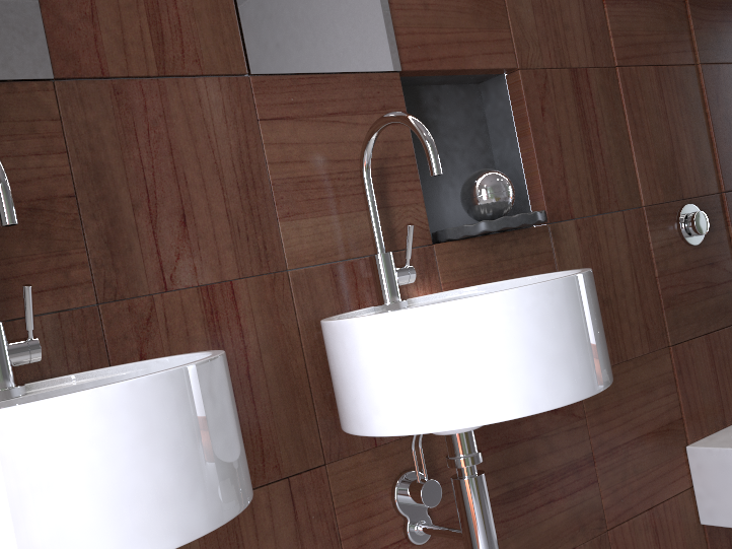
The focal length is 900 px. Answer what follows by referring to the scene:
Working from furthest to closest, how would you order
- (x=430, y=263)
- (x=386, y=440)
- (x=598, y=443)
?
(x=598, y=443), (x=430, y=263), (x=386, y=440)

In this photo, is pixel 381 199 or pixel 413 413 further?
pixel 381 199

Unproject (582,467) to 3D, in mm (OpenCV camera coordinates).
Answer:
(434, 386, 1798)

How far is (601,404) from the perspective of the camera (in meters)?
1.85

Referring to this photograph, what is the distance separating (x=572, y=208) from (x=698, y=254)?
43cm

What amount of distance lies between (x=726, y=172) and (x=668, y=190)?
24 centimetres

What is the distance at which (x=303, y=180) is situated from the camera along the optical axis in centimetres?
148

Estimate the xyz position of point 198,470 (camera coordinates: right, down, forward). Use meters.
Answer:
(-0.17, 0.19, 0.88)

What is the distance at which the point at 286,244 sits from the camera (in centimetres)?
145

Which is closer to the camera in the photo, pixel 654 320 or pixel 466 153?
pixel 466 153

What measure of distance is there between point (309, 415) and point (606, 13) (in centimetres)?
117

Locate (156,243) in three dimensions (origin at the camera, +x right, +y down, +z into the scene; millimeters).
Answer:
(-306, -46, 1315)

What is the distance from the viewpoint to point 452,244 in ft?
5.45

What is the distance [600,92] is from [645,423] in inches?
28.5

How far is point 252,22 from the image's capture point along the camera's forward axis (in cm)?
145

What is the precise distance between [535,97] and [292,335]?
77 cm

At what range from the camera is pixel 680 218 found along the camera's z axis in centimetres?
207

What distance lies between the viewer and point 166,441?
86cm

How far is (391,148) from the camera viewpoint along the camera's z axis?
160 centimetres

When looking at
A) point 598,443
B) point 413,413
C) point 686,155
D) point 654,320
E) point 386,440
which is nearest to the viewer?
point 413,413

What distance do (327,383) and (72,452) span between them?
0.69m

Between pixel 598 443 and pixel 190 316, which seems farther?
pixel 598 443

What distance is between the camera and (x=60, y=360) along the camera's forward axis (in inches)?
47.7
